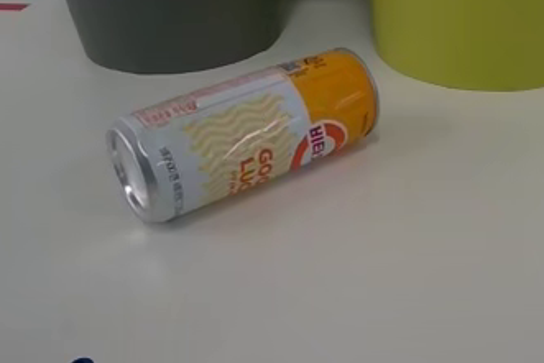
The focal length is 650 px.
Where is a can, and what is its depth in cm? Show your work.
Pixel: (245, 135)
Opposite edges: (119, 178), (375, 84)
Apparent size = √((375 - 119)² + (178 - 84)²) = 273 px
Real size ≈ 13.7 cm
Depth = focal length × real size / apparent size = 650 × 13.7 / 273 = 32.6 cm
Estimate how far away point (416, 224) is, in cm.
30.5
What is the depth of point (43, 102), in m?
0.424
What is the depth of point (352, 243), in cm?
29.5
